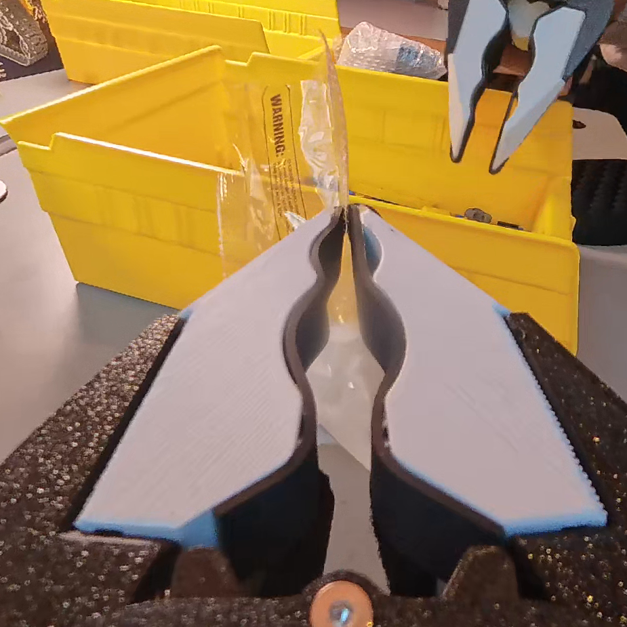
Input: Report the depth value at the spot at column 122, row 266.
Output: About 0.317 m
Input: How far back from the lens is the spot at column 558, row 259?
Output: About 0.212 m
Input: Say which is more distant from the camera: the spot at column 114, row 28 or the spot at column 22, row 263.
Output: The spot at column 114, row 28
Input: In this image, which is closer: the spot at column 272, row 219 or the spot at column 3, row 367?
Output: The spot at column 272, row 219
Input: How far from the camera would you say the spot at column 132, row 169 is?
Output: About 0.263 m
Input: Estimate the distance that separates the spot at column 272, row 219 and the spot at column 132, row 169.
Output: About 0.127 m
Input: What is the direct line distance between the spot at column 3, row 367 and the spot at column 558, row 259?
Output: About 0.269 m
